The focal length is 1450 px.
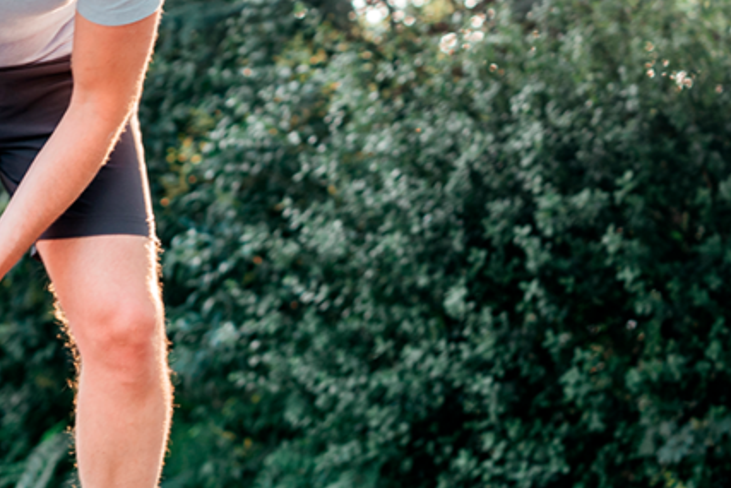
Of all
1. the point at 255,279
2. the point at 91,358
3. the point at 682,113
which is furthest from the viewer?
the point at 255,279

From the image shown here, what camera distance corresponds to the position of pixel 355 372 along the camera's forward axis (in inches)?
265

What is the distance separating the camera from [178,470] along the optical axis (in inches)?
337

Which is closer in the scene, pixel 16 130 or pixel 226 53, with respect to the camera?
pixel 16 130

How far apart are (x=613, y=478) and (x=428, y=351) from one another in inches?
37.6

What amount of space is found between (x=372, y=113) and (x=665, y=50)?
56.7 inches

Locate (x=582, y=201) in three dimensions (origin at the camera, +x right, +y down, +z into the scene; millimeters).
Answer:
(851, -169, 5772)

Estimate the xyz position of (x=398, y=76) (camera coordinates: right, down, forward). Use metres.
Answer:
(0.15, -0.79, 6.88)

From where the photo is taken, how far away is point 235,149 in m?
7.57

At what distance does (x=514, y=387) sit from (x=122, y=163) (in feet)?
11.0

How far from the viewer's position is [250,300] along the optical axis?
24.3 ft

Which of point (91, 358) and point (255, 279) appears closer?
point (91, 358)

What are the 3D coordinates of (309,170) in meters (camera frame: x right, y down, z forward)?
(-0.28, -0.36, 7.12)

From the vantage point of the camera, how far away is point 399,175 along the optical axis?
640 cm

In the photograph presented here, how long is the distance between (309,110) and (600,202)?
83.5 inches

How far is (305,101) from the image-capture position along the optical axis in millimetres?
7453

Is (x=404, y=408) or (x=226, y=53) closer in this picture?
(x=404, y=408)

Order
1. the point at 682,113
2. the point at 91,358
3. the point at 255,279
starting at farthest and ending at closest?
1. the point at 255,279
2. the point at 682,113
3. the point at 91,358

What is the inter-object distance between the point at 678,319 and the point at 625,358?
1.10 ft

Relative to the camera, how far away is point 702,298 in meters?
5.64

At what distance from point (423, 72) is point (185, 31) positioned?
1862mm

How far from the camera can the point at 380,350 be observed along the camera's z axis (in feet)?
21.6

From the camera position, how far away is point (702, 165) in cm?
581
